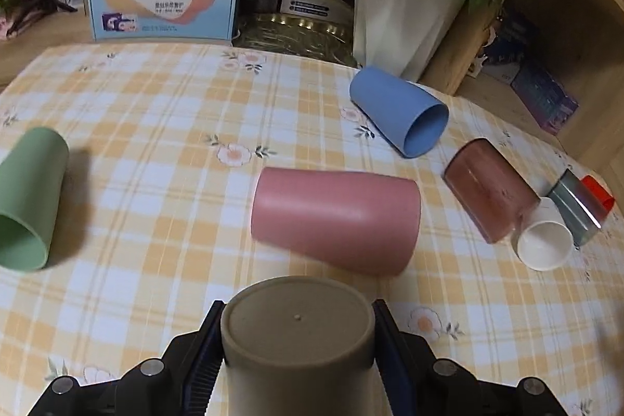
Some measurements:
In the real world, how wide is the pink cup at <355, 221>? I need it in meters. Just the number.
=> 0.063
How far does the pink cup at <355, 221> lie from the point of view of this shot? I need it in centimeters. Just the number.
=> 19.3
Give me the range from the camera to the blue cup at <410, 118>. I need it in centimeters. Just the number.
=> 28.2
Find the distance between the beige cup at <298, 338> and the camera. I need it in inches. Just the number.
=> 3.7
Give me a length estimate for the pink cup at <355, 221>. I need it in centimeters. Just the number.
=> 10.3
